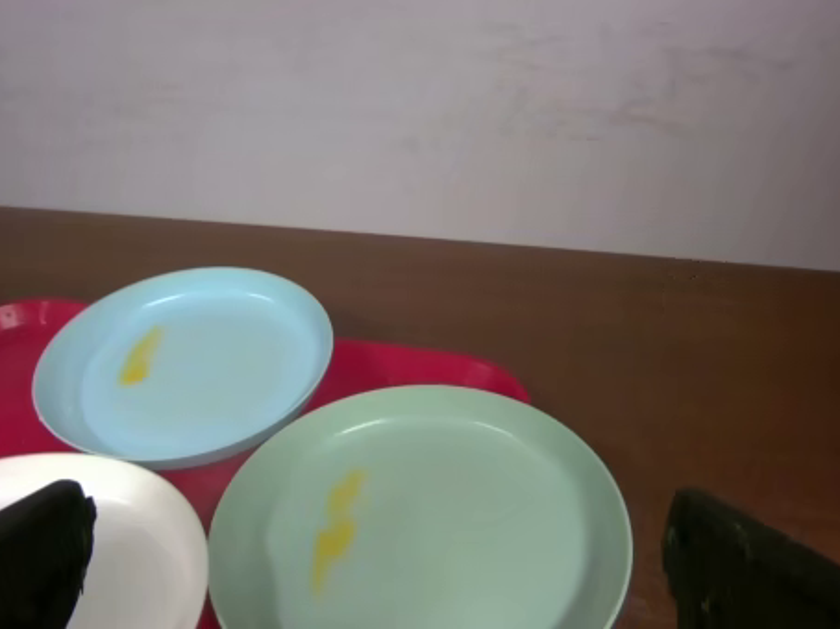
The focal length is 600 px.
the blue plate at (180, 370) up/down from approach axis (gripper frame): Down 14.2cm.
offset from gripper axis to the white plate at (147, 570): Left 10.5cm; down 15.8cm.
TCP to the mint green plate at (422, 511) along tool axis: 15.5cm.
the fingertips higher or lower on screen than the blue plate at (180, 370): Lower.
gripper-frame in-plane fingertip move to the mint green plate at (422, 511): Right 2.3cm; down 15.1cm.
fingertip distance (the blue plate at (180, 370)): 33.3cm.
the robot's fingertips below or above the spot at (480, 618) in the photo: Above.
